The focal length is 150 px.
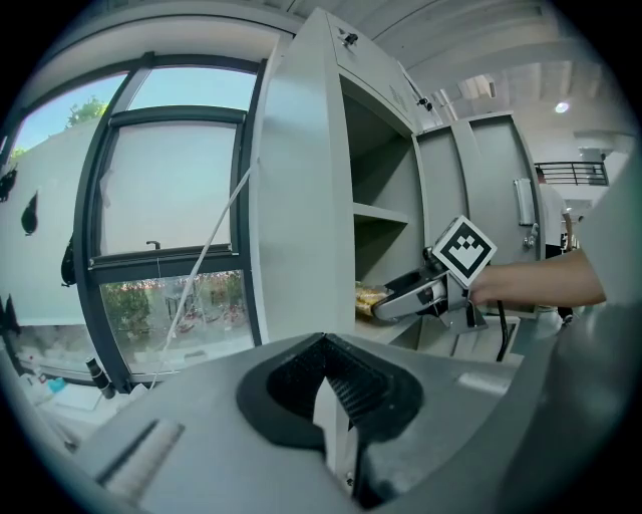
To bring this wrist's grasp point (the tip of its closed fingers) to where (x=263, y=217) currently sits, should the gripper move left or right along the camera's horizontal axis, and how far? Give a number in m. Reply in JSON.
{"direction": "left", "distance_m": 0.178}

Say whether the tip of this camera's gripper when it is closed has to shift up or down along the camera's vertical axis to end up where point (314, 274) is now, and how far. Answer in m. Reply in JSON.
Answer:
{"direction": "up", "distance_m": 0.032}

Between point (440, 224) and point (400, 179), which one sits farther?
point (400, 179)

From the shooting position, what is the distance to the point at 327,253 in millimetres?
158

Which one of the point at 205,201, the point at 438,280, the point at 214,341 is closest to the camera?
the point at 438,280

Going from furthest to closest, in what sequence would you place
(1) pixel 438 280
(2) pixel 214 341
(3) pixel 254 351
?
(2) pixel 214 341, (1) pixel 438 280, (3) pixel 254 351

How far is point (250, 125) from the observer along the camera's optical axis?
0.655 meters

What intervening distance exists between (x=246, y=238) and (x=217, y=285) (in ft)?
1.303

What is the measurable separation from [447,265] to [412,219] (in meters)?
0.220

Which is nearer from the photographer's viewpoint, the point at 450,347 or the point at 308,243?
the point at 308,243

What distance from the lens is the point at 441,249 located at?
0.531 feet

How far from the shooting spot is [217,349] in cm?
85.6

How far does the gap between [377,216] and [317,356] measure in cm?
25.8

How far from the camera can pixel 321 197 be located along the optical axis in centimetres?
15.9

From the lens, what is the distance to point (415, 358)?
0.060 meters

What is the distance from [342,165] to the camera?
0.151 meters

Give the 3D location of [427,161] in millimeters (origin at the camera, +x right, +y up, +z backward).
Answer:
(249, 228, -280)

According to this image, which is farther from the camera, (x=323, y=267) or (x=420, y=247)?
(x=420, y=247)

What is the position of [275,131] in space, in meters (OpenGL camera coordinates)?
(-0.120, 0.322, -0.309)

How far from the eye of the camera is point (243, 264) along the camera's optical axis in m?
0.698

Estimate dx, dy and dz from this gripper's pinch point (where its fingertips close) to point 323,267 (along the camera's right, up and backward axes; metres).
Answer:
(-0.007, 0.042, -0.057)

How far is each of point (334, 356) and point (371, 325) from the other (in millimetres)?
172

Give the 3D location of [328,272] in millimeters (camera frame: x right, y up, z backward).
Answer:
(6, -16, -159)

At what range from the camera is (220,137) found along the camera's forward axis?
0.628 meters

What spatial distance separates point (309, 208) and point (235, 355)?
6.59 inches

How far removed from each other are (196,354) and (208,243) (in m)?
0.963

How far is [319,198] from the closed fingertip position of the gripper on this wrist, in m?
0.132
